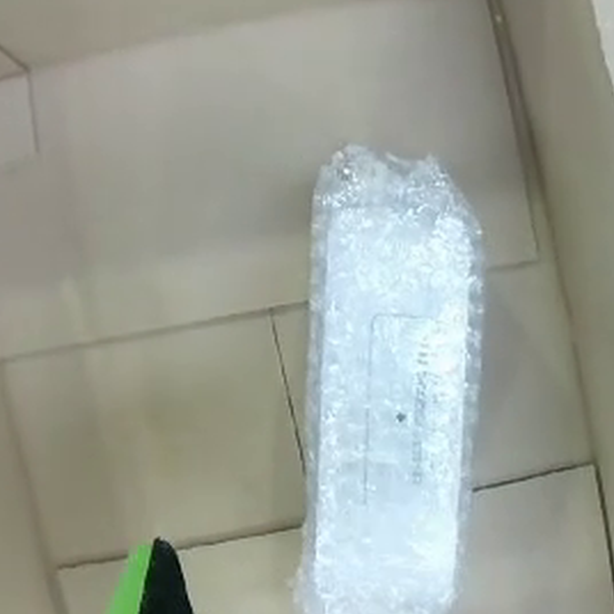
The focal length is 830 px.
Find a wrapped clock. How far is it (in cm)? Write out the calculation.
Location: (395, 404)
Endpoints: (307, 404), (476, 410)
Size in pixels = sqrt((476 - 307)^2 + (410 - 404)^2) = 169 px
Actual size: about 5.6 cm
Distance from the camera = focal length * actual size / size in pixels = 830 * 5.6 / 169 = 27.5 cm
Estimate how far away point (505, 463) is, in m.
0.346
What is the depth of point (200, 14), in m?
0.323
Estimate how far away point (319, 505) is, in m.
0.266
